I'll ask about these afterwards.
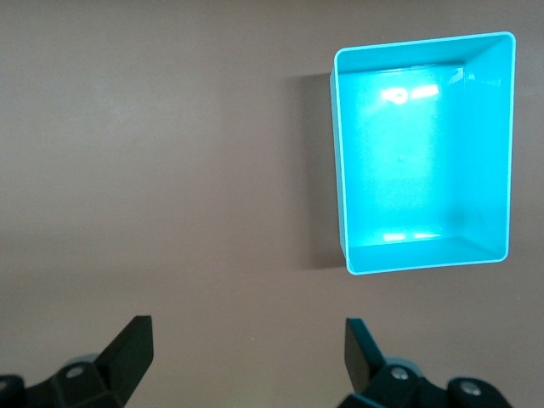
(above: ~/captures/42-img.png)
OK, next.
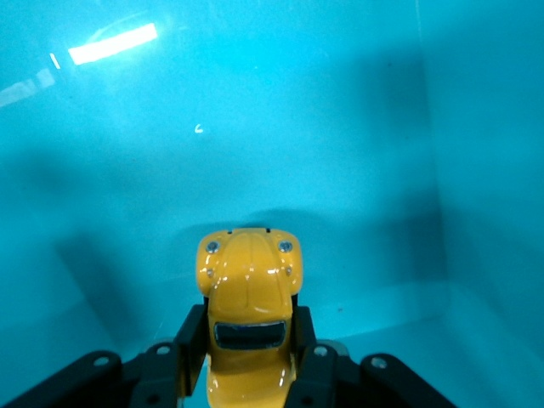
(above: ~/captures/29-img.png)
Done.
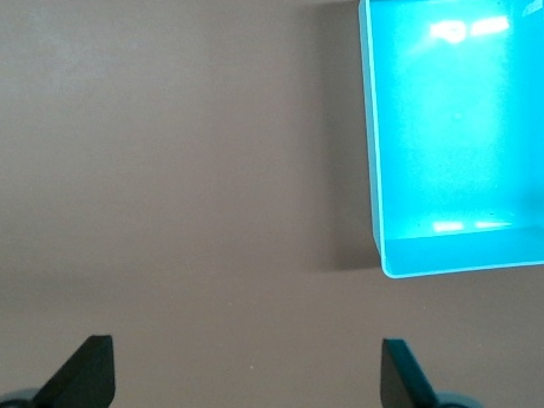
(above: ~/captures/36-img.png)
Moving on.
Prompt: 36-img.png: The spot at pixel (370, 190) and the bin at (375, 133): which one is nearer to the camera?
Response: bin at (375, 133)

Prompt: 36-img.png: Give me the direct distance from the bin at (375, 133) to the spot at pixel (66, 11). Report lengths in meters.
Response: 0.393

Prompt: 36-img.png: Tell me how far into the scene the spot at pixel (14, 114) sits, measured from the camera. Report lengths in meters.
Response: 0.568

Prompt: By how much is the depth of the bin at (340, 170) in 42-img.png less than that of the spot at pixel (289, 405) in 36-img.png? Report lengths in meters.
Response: 0.155

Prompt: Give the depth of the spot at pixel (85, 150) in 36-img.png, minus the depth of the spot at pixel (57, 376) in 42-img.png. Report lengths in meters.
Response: 0.472

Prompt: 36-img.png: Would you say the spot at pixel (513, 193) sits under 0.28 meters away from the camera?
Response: no

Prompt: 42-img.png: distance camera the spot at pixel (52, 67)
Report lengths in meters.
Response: 0.539

